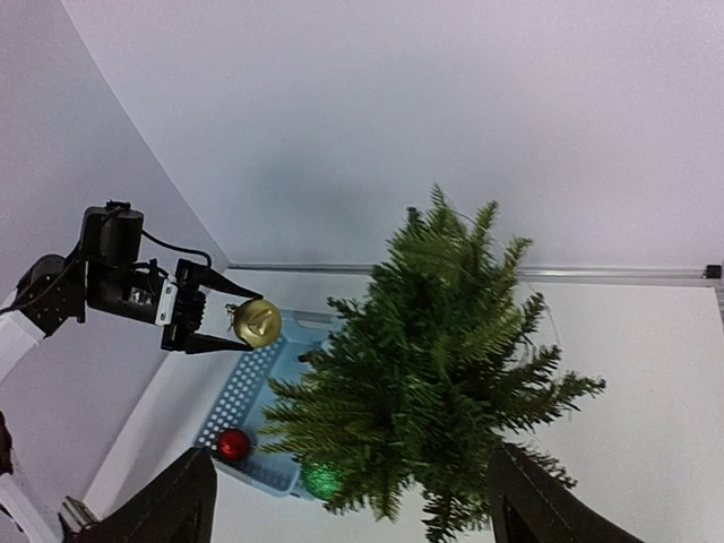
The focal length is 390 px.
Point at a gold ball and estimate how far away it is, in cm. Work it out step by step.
Pixel: (257, 317)
Edges: (233, 324), (282, 324)
Apparent size = 282 - 233 = 49 px
Actual size: about 5.5 cm
Distance from the camera = focal length * actual size / apparent size = 390 * 5.5 / 49 = 43.8 cm
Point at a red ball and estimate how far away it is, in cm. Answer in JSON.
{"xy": [232, 444], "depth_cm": 55.9}
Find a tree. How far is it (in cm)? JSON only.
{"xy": [438, 393], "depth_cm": 23.1}
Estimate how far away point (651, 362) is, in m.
0.45
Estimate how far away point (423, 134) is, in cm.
55.9
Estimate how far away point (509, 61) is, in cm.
42.3
